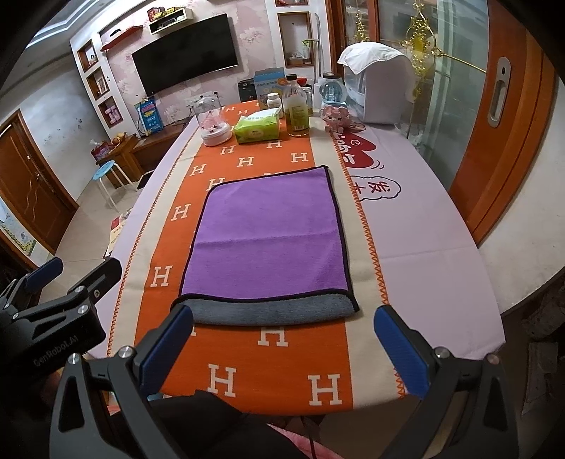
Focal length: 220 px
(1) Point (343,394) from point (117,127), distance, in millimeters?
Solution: Approx. 3209 millimeters.
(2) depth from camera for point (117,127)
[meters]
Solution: Approx. 1.853 meters.
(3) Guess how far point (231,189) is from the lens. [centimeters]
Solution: Approx. 49.9 centimeters.
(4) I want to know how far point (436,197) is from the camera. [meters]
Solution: Approx. 0.422 meters.
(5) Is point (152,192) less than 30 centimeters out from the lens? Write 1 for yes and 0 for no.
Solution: 0
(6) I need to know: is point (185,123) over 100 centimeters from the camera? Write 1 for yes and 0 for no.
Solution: 1
